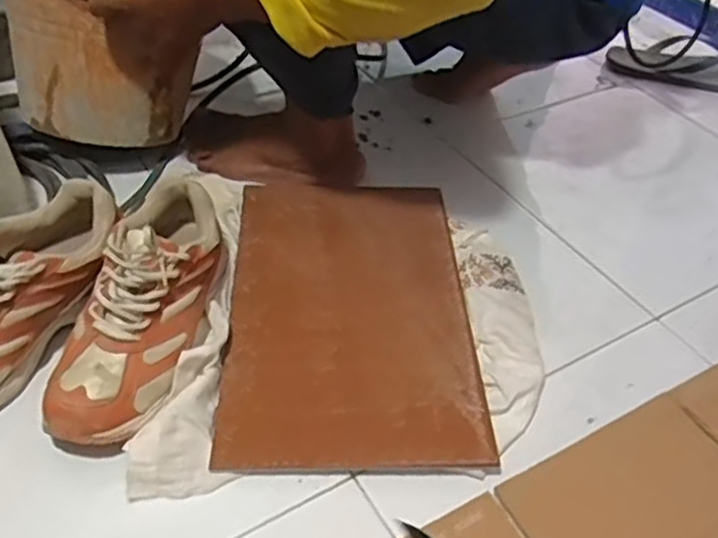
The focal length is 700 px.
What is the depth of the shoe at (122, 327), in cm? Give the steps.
Opposite edges: (190, 177), (78, 446)
True size parallel to the image plane: about 26.8 cm
Size in the image = sqrt((190 - 78)^2 + (446 - 177)^2) = 291 px
Distance = focal length * true size / size in the image = 700 * 26.8 / 291 = 64.5 cm
